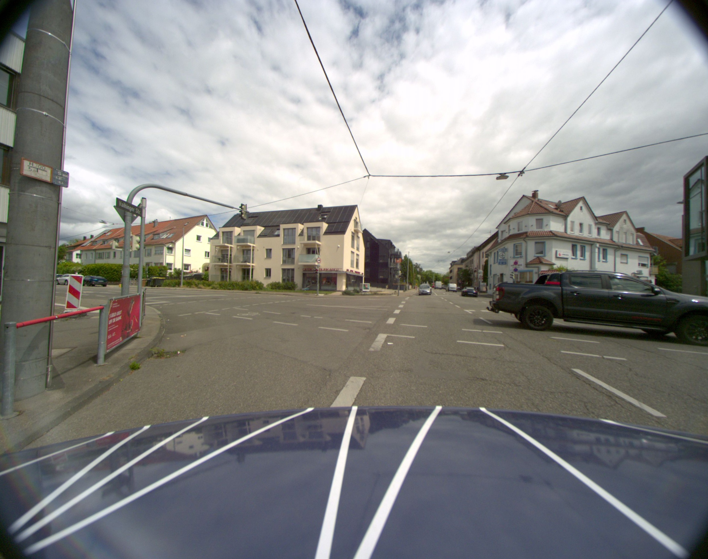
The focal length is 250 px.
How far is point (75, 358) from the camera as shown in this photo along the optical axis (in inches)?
184

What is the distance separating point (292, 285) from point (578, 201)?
3736cm

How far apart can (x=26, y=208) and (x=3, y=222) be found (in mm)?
242

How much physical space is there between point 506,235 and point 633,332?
34.0 meters

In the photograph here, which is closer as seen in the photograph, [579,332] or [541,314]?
[541,314]

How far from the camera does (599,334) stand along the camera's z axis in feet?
25.8

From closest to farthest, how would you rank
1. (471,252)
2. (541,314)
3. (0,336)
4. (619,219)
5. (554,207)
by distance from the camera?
1. (0,336)
2. (541,314)
3. (554,207)
4. (619,219)
5. (471,252)

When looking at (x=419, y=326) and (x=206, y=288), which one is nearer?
(x=419, y=326)

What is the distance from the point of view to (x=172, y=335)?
22.9 ft

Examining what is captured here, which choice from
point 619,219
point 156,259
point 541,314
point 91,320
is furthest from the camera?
point 156,259

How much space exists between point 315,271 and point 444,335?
26787mm

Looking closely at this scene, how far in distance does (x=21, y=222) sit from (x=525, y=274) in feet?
120

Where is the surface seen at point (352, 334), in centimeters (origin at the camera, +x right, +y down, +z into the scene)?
(-8, 158, 754)

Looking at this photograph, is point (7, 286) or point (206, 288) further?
point (206, 288)

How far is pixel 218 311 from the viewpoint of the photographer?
11719 millimetres

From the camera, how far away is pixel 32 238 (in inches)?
115

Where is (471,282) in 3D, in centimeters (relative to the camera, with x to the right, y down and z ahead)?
(3206, -5, 6876)

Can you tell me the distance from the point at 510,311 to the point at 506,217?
112 feet

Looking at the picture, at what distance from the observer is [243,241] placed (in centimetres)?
3447

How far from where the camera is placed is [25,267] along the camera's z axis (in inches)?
114

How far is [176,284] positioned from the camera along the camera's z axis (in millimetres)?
33737

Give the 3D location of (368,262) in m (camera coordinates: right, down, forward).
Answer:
(2.57, -3.89, 48.98)

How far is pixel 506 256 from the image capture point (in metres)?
33.0
